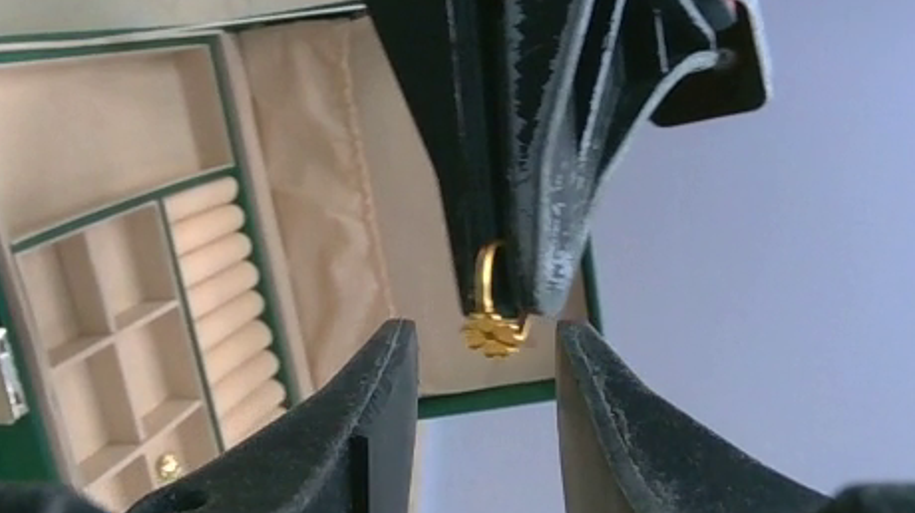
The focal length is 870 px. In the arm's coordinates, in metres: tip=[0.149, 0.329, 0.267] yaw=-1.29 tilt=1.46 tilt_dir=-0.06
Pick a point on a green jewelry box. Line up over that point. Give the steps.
Green jewelry box: pixel (140, 197)
Spot straight below the gripper: left of the picture
Gap right in the picture ≈ 0.140 m
Gap up in the picture ≈ 0.101 m
Picture right, in the arm's axes = (cos(yaw), sin(yaw)) = (cos(-1.29), sin(-1.29)) = (0.277, -0.961)
Picture up, in the arm's axes = (-sin(yaw), cos(yaw)) = (0.961, 0.277)
Move = gap right · picture right + gap up · picture up = 0.140 · (0.277, -0.961) + 0.101 · (0.961, 0.277) = (0.136, -0.107) m
Goal = tip + move = (0.149, 0.329) + (0.136, -0.107) = (0.285, 0.222) m
Distance to move = √(0.136² + (-0.107)²) = 0.173 m
Lined up to begin with (within 0.02 m)? 0.173 ≥ 0.02, so no
